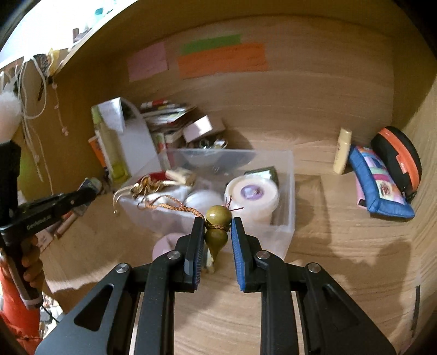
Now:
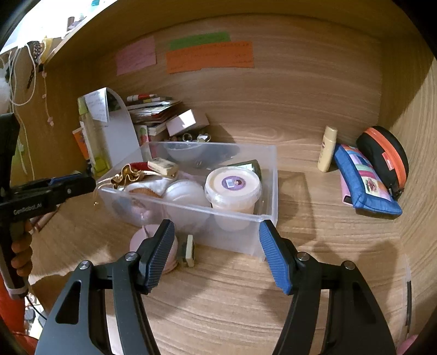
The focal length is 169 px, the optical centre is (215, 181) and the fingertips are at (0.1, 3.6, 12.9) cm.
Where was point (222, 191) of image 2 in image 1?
[241, 200]
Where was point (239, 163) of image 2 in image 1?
[257, 169]
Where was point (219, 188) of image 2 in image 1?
[238, 197]
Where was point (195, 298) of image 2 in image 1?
[215, 302]
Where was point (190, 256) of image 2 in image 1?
[210, 263]
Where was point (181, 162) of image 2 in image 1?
[199, 168]
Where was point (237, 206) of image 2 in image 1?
[256, 215]
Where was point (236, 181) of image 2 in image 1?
[254, 190]
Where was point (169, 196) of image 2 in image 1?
[189, 206]
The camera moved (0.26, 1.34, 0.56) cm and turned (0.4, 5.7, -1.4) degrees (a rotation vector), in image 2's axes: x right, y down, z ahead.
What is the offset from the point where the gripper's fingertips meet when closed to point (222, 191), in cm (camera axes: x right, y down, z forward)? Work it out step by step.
In image 1: (241, 200)
Lens distortion: too large to triangulate
Depth by eye ~ 19.3 cm
Right of the camera = (x - centre x) * depth / focal length = (222 - 215) * 19.3 / 169 = 0.8 cm
Down from the camera = (y - centre y) * depth / focal length = (191 - 181) * 19.3 / 169 = 1.1 cm
From the fingertips = (right, down, depth) - fingertips = (0.8, 1.1, 19.3) - (0.1, 3.6, 12.9) = (0.7, -2.5, 6.4) cm
Would closing now pinch that exact spot? no
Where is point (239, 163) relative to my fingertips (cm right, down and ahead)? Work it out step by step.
In image 1: (257, 169)
Lens distortion: small
Without the rotation = (257, 169) rotated by (-0.4, -5.7, 1.4) degrees = (240, 171)
Shift in y = 171 - 163 = 8 px, too small to triangulate
Depth by eye ~ 27.9 cm
Right of the camera = (x - centre x) * depth / focal length = (239 - 215) * 27.9 / 169 = 4.0 cm
Down from the camera = (y - centre y) * depth / focal length = (163 - 181) * 27.9 / 169 = -3.0 cm
From the fingertips = (right, down, depth) - fingertips = (4.0, -3.0, 27.9) - (0.1, 3.6, 12.9) = (3.9, -6.6, 15.0) cm
Would closing now pinch that exact spot? no
